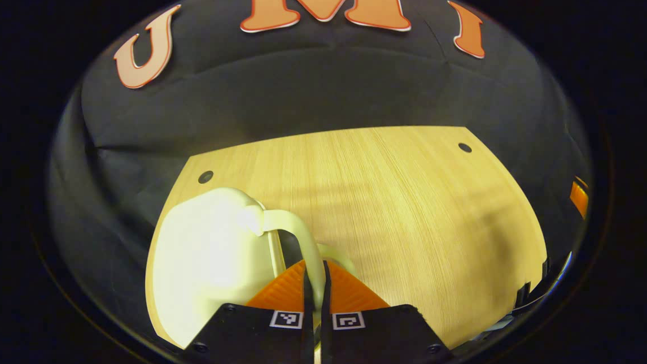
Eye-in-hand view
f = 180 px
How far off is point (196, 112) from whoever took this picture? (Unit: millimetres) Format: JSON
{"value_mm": 401}
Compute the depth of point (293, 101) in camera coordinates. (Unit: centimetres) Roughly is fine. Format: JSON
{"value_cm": 44}
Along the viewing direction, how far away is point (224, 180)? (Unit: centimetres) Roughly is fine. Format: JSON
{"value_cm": 49}
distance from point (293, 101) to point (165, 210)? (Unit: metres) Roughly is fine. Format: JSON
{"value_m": 0.55}
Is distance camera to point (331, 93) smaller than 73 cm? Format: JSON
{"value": true}
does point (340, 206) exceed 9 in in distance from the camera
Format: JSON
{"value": true}
